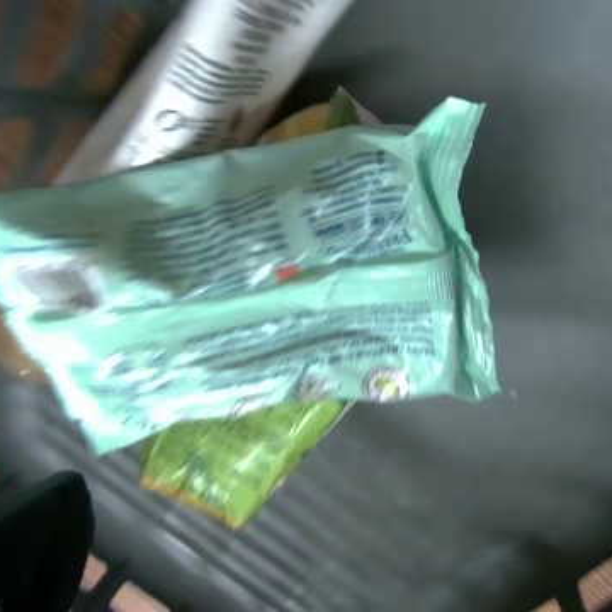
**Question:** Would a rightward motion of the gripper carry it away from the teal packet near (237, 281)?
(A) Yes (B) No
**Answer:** A

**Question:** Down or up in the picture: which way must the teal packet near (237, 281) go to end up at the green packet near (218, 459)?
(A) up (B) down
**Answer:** B

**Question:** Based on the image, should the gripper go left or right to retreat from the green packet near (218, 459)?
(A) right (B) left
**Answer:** A

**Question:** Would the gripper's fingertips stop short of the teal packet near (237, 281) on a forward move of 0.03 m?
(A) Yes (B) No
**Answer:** A

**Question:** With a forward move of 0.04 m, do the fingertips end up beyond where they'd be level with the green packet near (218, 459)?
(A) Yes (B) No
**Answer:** B

